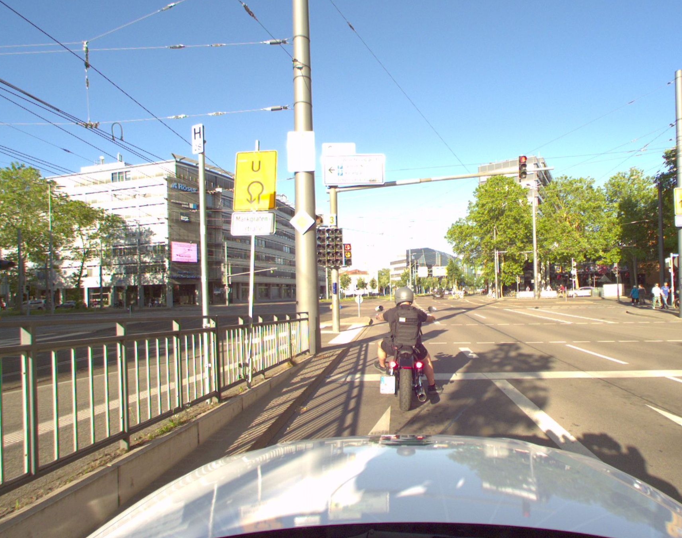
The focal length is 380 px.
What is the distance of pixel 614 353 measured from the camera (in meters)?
7.91

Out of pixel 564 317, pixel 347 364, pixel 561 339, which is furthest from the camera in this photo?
pixel 564 317

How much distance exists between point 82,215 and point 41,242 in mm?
5577

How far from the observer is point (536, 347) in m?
9.32

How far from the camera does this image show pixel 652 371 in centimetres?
614

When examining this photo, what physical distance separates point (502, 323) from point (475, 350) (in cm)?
818

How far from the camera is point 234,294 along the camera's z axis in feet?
268

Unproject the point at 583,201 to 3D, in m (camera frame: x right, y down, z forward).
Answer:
(37.24, -10.28, 54.88)

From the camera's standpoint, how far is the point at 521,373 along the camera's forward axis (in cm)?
642

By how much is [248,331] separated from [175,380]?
12.7m

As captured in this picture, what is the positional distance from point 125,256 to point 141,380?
259 ft

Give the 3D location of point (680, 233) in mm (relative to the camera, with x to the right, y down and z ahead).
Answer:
(28968, -3094, 29214)

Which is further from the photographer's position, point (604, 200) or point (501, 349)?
point (604, 200)

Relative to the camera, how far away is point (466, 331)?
13441 millimetres

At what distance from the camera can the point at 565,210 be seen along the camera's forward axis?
56.7 meters

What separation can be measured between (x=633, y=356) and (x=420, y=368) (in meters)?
6.12

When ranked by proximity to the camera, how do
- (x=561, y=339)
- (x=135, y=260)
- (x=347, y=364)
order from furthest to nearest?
1. (x=135, y=260)
2. (x=561, y=339)
3. (x=347, y=364)

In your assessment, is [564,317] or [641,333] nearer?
[641,333]

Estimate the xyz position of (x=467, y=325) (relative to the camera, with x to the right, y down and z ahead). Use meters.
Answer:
(5.49, 2.39, 15.78)

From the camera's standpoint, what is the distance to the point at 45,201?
56401mm

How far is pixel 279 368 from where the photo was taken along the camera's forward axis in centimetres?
678

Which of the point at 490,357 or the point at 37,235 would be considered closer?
the point at 490,357

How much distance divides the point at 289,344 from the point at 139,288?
66269 millimetres
